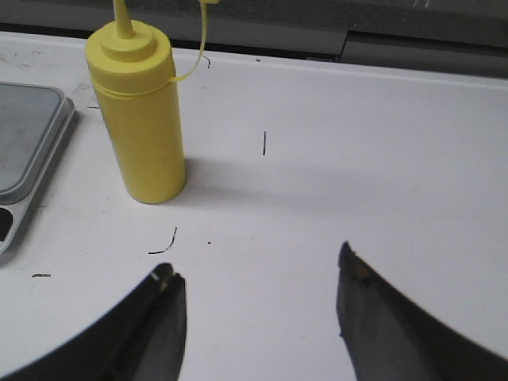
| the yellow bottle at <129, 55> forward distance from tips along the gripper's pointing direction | 18.5 cm. |
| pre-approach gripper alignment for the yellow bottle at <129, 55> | 8.8 cm left and 5.7 cm up. |
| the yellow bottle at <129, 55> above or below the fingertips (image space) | Above. |
